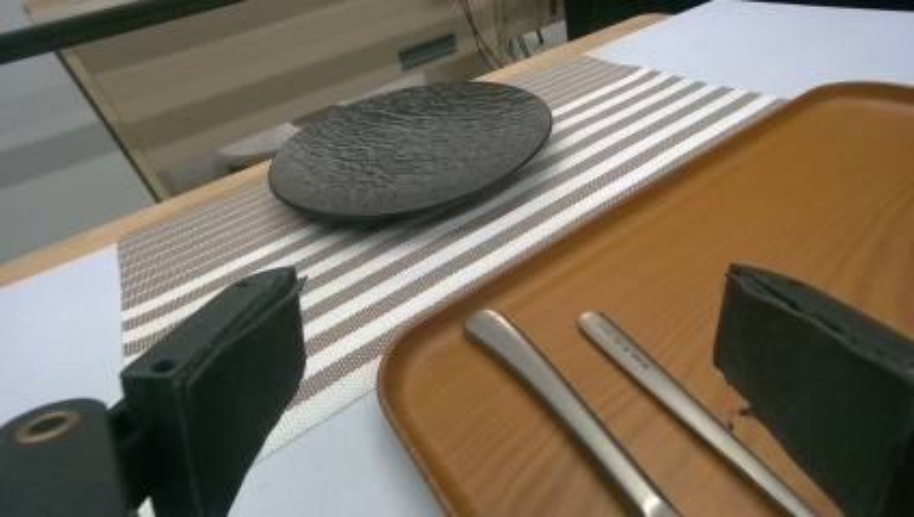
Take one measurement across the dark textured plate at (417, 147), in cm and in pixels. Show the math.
Physical size ≈ 19.8 cm
Edges: (271, 180), (551, 120)
Apparent size = sqrt((551 - 271)^2 + (180 - 120)^2) = 286 px
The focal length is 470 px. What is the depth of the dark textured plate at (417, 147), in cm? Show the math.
Depth = focal length * physical size / apparent size = 470 * 19.8 / 286 = 32.5 cm
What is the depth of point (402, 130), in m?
0.386
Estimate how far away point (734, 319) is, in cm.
8.6
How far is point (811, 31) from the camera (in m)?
0.437
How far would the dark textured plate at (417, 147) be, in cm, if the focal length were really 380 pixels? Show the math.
Depth = focal length * physical size / apparent size = 380 * 19.8 / 286 = 26.3 cm
